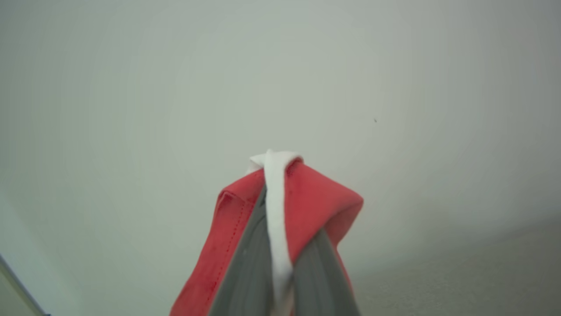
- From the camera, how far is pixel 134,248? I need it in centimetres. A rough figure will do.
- 55cm
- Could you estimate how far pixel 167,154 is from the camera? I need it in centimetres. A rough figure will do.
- 52cm
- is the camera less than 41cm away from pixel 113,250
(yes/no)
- no
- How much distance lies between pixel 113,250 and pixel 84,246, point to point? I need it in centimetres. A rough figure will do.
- 8cm
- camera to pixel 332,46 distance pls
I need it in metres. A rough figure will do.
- 0.42m
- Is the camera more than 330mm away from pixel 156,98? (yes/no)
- yes
